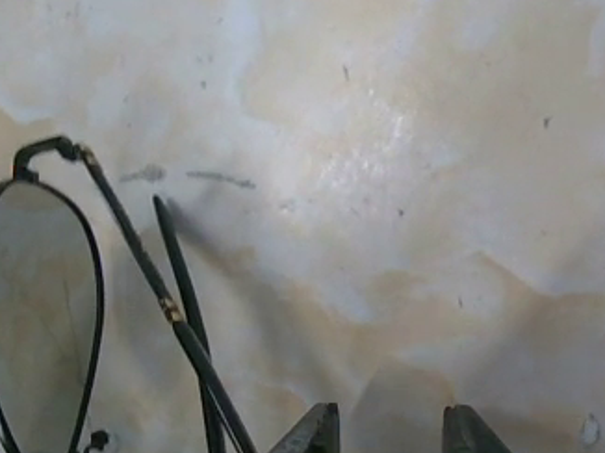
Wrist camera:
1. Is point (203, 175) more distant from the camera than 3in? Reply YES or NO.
YES.
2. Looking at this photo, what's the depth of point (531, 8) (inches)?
It's roughly 5.6in from the lens.
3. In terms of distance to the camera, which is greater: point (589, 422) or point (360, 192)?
The farther one is point (360, 192).
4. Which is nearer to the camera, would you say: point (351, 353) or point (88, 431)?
Point (351, 353).
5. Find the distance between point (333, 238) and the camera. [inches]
6.4in from the camera.
